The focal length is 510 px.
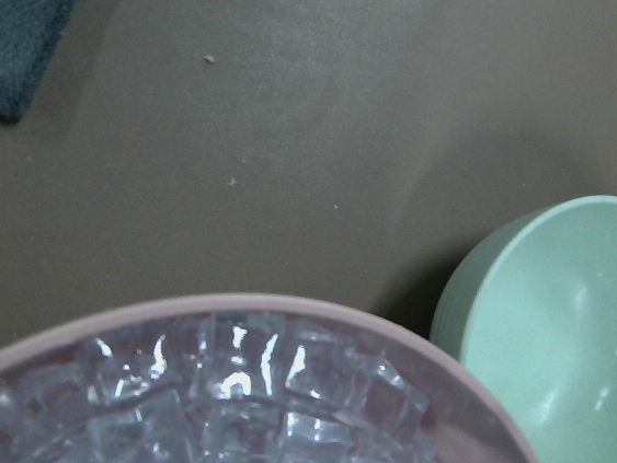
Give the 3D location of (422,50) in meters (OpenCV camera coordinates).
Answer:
(0.053, -0.084, 0.234)

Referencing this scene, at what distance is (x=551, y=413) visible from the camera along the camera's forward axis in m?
0.246

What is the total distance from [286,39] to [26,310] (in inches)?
5.76

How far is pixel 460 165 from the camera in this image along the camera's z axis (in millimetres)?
242

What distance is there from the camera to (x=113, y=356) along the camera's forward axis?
175 millimetres

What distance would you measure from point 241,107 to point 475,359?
0.519ft

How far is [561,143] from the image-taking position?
0.261 m

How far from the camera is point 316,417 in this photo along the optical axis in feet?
0.581

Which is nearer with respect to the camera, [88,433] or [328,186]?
[88,433]

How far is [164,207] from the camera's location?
19.9 centimetres

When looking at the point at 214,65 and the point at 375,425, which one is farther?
the point at 214,65

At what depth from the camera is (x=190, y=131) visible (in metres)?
0.202

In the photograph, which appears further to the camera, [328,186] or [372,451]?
[328,186]

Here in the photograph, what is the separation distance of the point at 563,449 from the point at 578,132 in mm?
158

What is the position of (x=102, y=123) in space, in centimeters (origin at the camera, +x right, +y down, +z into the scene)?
(-7.8, -4.1, 19.2)

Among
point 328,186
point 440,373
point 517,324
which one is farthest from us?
point 517,324

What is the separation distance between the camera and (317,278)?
8.65 inches

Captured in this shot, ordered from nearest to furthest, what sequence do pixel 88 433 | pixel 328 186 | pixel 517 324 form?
pixel 88 433
pixel 328 186
pixel 517 324

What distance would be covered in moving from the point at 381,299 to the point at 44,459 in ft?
0.462

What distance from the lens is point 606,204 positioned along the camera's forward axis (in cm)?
19.8

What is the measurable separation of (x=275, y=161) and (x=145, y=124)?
0.175ft

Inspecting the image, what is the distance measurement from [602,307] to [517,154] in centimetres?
8.5

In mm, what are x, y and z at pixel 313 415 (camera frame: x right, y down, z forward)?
(2, 64, 177)
